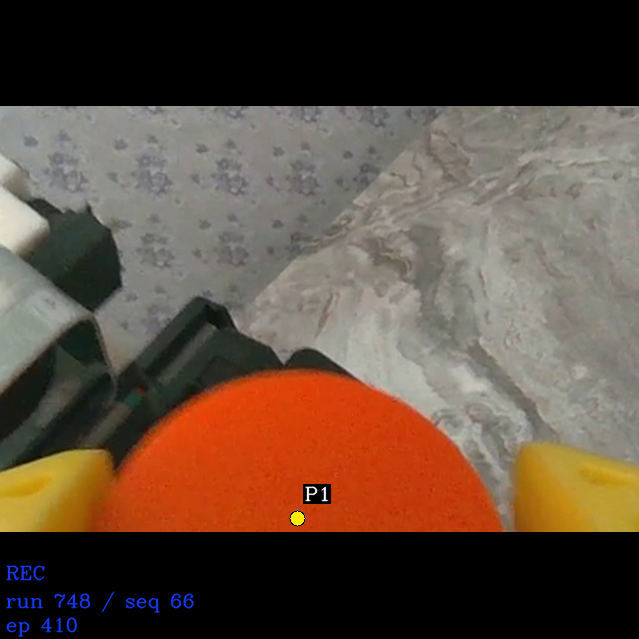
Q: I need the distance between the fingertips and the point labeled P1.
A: Roughly 1.9 cm
